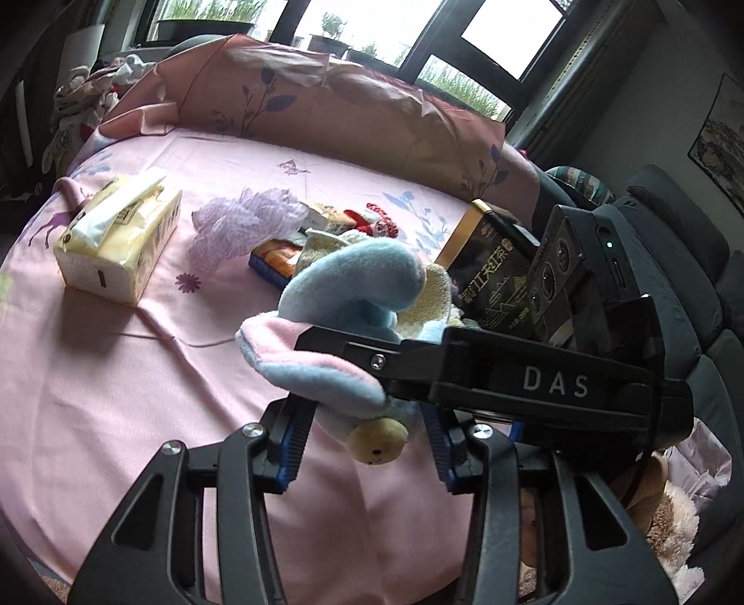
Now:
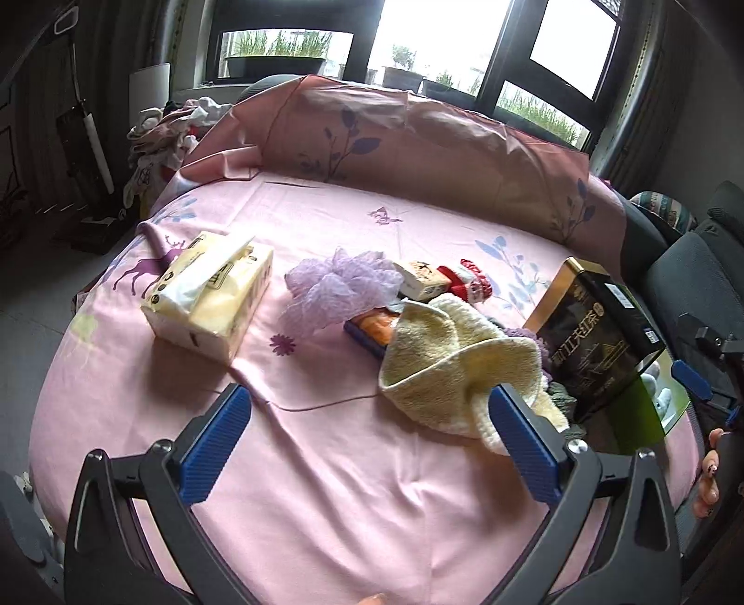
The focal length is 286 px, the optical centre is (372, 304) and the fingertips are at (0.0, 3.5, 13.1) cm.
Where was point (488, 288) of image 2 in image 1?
[394, 229]
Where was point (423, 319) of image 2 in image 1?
[327, 248]
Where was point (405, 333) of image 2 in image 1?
[309, 261]
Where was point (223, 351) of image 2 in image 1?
[130, 288]
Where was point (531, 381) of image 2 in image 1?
[441, 304]
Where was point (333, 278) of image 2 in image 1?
[239, 208]
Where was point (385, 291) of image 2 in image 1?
[289, 221]
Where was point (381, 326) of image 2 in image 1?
[286, 258]
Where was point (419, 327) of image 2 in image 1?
[322, 255]
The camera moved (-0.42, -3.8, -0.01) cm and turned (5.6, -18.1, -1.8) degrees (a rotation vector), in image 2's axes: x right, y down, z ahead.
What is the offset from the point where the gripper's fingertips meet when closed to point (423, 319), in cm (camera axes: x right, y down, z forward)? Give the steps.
In image 1: (327, 248)
Lens distortion: small
Without the rotation = (327, 248) rotated by (-5.6, 18.1, 1.8) degrees = (419, 277)
Shift in y = 277 − 319 = -42 px
Pixels from centre = 277 − 304 = -27 px
Depth = (focal length × move down − pixels from centre × move ahead) ÷ shift = (286 × (-3.8) − (-27) × (-0.01)) ÷ (-42) = (-1086.8 − 0.27) ÷ (-42) = -1087.07 ÷ (-42) = 25.9 cm
Right of the camera = (x − centre x) × depth ÷ focal length = (423 − 372) × 25.9 ÷ 286 = 4.6 cm
Down from the camera = (y − centre y) × depth ÷ focal length = (319 − 304) × 25.9 ÷ 286 = 1.4 cm
From the fingertips = (right, down, depth) − fingertips = (4.6, 1.4, 25.9) − (0.0, 3.5, 13.1) = (4.6, -2.1, 12.8) cm
Would closing now pinch that exact spot? no
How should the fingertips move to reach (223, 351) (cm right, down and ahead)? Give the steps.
In image 1: (130, 288)
Lens distortion: too large to triangulate
Estimated depth ≈ 20.9 cm
Right of the camera ≈ -12.2 cm
Down from the camera ≈ 3.8 cm
From the fingertips = (right, down, depth) − fingertips = (-12.2, 3.8, 20.9) − (0.0, 3.5, 13.1) = (-12.2, 0.3, 7.8) cm
Would closing now pinch that exact spot? no
